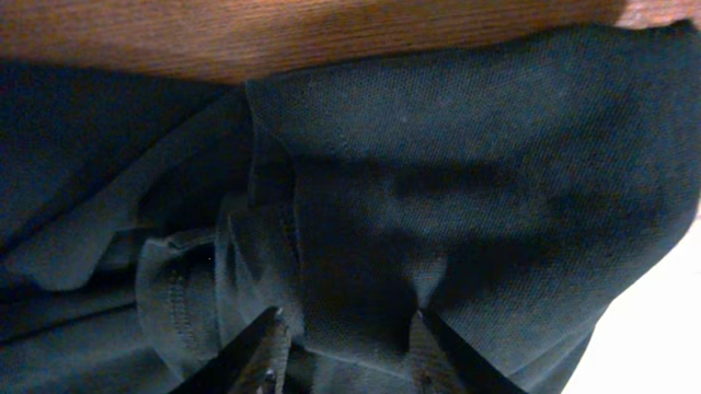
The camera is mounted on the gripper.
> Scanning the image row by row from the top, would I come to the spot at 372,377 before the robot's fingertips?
No.
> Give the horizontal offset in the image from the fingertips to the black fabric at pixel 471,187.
3.5cm right.
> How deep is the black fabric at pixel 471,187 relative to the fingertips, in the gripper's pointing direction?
2.0cm.
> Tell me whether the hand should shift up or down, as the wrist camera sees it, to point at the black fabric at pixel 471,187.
Up.
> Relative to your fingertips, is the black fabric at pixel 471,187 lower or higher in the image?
Higher.
